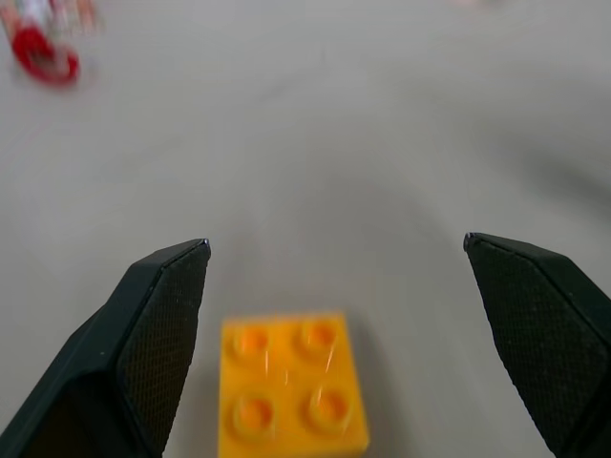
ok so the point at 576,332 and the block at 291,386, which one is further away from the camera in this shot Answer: block at 291,386
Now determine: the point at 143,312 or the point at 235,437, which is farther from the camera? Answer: point at 235,437
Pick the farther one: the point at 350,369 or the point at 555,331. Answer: point at 350,369
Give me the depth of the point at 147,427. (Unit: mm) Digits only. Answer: 62
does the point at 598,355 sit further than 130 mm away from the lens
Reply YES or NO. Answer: NO
